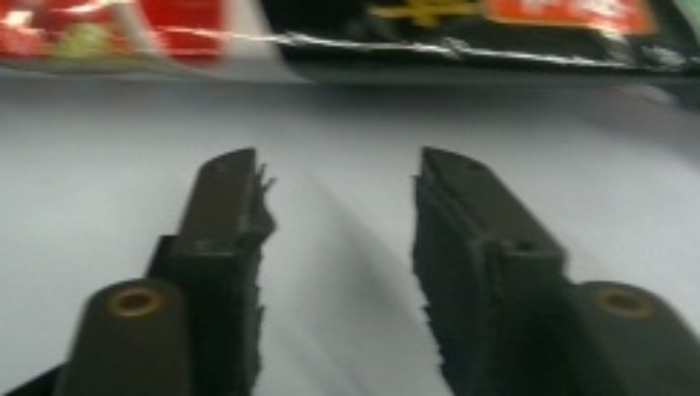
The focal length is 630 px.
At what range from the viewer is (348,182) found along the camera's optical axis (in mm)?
140

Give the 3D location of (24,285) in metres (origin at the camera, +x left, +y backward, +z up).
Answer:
(0.068, -0.124, -0.018)

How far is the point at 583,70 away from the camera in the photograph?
0.12m

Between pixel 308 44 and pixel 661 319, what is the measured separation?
0.07 metres

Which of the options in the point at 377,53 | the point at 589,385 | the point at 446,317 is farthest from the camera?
the point at 377,53

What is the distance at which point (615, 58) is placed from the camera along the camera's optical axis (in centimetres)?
12.3

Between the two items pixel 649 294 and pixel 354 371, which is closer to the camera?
pixel 649 294

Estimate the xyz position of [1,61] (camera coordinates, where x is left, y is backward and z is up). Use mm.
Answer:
(64, -107, 25)

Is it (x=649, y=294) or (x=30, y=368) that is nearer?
(x=649, y=294)

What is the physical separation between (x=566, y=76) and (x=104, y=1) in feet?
0.29

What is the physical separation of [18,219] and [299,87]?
0.07m

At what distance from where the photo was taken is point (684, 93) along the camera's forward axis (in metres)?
0.14

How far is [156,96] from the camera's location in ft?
0.47

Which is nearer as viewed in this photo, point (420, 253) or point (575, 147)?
point (420, 253)

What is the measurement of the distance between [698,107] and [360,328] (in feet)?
0.29

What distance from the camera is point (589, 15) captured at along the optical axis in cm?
12.4

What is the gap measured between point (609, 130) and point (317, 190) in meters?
0.07

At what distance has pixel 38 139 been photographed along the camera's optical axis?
13.5cm

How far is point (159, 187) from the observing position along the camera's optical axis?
135 millimetres

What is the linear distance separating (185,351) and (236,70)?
6.8 centimetres

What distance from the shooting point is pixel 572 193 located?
144 millimetres

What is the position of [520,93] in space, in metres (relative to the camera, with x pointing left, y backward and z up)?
(-0.040, -0.152, 0.025)

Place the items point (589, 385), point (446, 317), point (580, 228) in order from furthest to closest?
point (580, 228)
point (446, 317)
point (589, 385)
